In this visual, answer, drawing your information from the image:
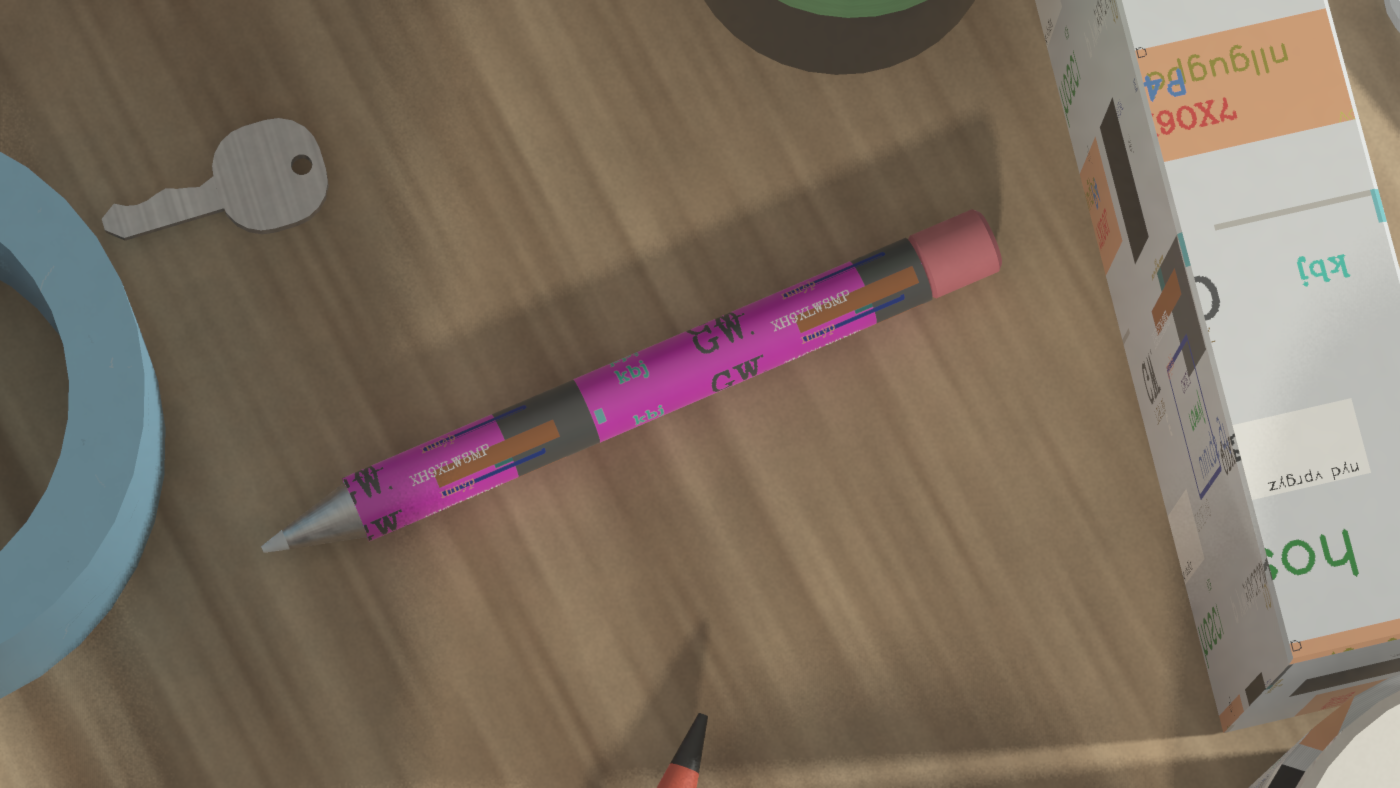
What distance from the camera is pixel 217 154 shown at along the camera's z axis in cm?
95.0

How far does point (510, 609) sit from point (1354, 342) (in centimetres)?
17.1

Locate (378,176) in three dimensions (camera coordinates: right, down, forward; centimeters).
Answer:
(-6.0, -4.1, 95.3)

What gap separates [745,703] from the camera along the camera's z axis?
935mm

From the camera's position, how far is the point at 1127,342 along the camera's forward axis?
94.4cm

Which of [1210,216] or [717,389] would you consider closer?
[1210,216]

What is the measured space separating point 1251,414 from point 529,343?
15.4 centimetres

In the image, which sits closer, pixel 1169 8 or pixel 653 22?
pixel 1169 8

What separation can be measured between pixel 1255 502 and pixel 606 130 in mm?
164

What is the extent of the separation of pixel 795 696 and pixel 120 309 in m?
0.144

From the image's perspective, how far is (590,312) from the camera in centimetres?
94.9

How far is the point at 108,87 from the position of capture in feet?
3.133

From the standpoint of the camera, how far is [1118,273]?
93.7 centimetres

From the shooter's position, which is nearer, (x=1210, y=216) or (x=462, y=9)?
(x=1210, y=216)

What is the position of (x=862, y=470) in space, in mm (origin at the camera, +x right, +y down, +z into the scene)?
(30, 14, 944)

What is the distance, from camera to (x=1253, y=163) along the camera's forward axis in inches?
34.15

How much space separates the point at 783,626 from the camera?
93.8 cm

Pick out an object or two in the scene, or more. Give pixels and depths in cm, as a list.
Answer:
- marker (649,383): 93.4 cm
